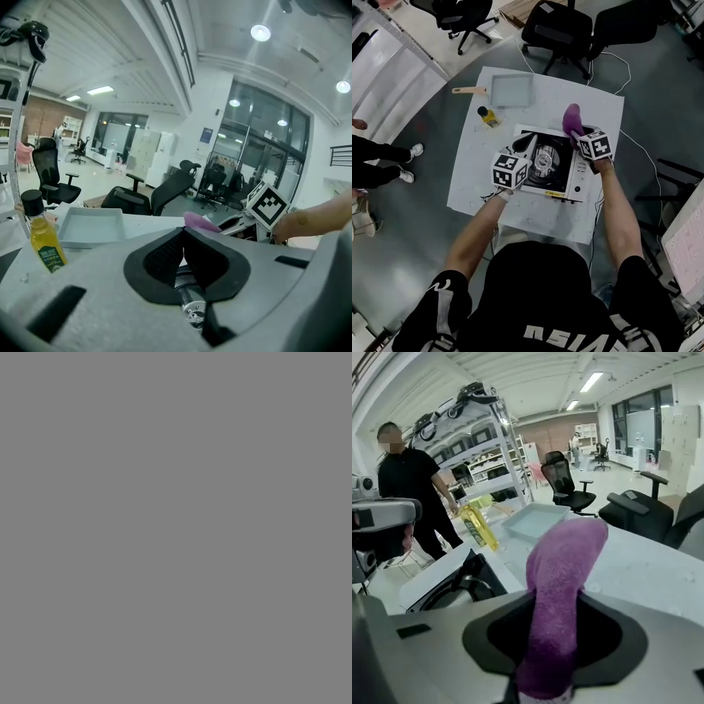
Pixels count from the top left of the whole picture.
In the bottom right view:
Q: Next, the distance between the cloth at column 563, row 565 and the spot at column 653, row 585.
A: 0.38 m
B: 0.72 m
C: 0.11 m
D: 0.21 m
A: D
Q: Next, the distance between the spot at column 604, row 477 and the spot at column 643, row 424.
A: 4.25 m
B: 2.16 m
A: B
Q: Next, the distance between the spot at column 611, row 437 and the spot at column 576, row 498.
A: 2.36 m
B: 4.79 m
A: B
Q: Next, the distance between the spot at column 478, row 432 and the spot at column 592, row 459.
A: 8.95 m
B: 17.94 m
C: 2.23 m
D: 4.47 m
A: D
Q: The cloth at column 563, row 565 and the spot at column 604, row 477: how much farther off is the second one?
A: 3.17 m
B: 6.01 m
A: A
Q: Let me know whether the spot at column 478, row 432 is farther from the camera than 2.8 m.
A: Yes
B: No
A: B
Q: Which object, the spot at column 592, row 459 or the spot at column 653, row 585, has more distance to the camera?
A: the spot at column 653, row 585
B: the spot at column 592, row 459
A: B
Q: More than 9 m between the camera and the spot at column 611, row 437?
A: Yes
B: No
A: B
